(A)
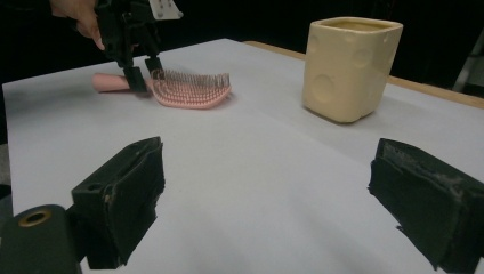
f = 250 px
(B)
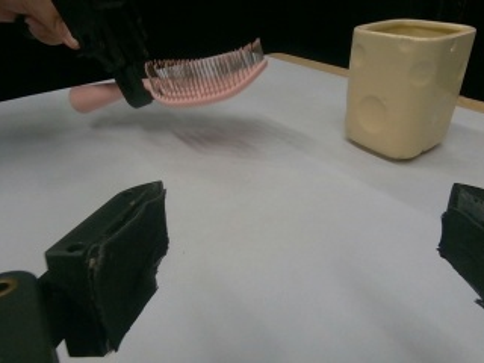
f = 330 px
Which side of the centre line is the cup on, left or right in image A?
Right
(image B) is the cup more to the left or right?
Right
